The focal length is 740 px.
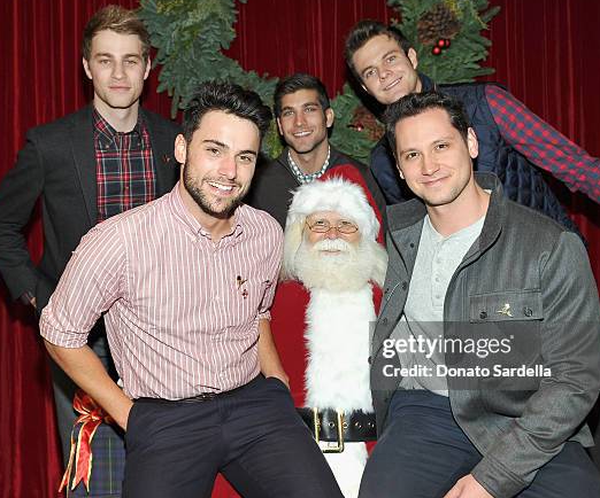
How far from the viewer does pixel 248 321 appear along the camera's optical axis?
2494mm

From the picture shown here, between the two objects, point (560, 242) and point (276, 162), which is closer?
point (560, 242)

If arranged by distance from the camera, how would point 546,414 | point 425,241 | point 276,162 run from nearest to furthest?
point 546,414, point 425,241, point 276,162

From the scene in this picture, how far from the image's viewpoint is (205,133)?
2.38 metres

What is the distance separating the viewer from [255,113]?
7.87 ft

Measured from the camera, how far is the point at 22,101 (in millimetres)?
3724

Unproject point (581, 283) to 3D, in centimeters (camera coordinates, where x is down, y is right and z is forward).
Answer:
(10, 83, 218)

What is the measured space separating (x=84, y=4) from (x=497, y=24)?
2.22 metres

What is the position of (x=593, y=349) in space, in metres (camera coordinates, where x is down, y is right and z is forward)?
(0.29, 0.86, 2.16)

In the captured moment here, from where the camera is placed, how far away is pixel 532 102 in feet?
13.8

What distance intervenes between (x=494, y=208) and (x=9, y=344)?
8.52ft

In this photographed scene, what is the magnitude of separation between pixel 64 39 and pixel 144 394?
2.16 metres

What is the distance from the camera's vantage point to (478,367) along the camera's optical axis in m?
2.33

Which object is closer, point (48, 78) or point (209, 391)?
point (209, 391)

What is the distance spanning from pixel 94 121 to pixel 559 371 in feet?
6.47

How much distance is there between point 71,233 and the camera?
2922mm

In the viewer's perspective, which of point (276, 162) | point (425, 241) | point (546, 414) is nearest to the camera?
point (546, 414)

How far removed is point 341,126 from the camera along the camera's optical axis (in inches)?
151

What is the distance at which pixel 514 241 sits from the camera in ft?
7.54

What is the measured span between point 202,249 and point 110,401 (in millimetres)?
549

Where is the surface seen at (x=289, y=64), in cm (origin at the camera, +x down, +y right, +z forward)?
(-99, -6, 400)

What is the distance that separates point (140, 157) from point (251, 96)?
0.78 metres

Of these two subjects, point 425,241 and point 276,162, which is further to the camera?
point 276,162
